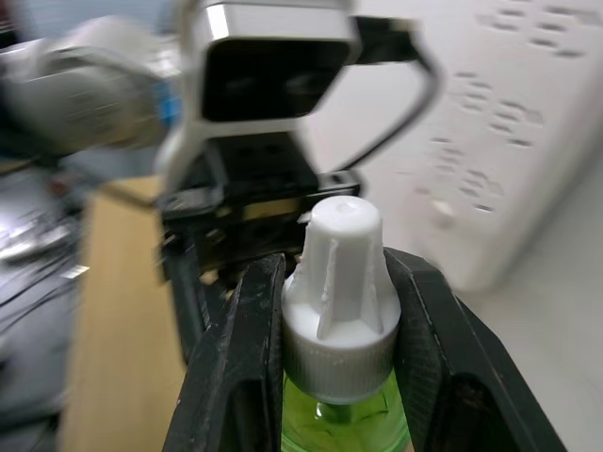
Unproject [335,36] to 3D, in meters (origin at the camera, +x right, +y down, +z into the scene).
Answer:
(0.009, -0.054, 0.106)

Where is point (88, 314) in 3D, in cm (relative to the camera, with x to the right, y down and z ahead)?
(-21.2, 8.9, 36.0)

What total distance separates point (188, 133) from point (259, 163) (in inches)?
1.13

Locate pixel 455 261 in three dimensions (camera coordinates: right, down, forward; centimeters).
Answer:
(9.3, 2.3, 22.5)

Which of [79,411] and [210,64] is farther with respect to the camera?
[79,411]

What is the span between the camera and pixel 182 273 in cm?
12.7

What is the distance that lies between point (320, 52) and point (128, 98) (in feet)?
0.457

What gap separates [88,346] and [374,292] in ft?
1.145

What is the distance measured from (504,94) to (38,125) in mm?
241

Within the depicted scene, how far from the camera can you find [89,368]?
0.315 meters

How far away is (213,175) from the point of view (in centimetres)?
13.4

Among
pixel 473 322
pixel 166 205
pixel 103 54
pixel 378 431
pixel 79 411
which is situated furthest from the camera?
pixel 79 411

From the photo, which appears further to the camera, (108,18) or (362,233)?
(108,18)

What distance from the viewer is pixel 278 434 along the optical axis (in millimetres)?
64

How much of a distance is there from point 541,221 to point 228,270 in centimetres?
16.3

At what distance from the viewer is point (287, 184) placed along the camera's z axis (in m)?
0.138

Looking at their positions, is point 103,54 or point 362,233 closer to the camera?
point 362,233

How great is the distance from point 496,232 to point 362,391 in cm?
15.5

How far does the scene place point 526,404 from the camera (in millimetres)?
56

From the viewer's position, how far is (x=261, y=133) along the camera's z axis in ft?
0.477

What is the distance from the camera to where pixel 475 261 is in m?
0.216

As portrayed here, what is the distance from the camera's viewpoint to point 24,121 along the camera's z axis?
0.655 ft

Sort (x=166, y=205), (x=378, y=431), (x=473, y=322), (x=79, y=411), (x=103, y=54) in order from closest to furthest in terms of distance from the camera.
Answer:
(x=473, y=322) < (x=378, y=431) < (x=166, y=205) < (x=103, y=54) < (x=79, y=411)
